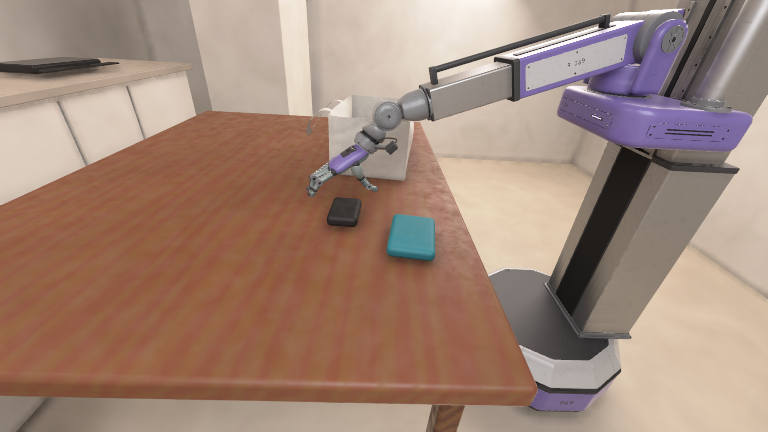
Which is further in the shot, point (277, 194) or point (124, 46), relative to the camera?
point (124, 46)

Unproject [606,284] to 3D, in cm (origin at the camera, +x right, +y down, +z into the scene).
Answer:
(73.7, 22.7, 103.9)

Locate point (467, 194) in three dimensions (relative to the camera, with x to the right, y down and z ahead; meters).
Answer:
(0.725, -0.187, 2.726)

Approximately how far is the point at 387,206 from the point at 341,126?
30.8cm

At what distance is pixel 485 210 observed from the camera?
8.175 feet

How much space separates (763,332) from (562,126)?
7.749 ft

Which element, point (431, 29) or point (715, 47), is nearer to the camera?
point (715, 47)

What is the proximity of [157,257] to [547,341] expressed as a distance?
1221 mm

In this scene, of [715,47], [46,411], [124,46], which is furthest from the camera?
[124,46]

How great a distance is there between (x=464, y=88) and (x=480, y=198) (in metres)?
2.048

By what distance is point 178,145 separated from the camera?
4.116 ft

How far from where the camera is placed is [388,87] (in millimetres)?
3135

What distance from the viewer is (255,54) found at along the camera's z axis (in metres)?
2.064

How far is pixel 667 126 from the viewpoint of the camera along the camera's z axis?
682mm

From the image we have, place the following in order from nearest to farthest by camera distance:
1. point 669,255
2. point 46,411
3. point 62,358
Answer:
1. point 62,358
2. point 669,255
3. point 46,411

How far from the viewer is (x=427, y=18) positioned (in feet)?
9.324

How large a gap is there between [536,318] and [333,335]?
3.265ft

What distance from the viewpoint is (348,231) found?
0.790 m

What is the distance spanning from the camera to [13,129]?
1.059m

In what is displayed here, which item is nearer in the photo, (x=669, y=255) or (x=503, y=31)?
(x=669, y=255)

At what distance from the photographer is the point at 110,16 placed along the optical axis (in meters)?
2.502

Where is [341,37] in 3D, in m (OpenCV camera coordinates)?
(-0.394, -1.655, 2.910)

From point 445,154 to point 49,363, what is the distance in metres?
3.381
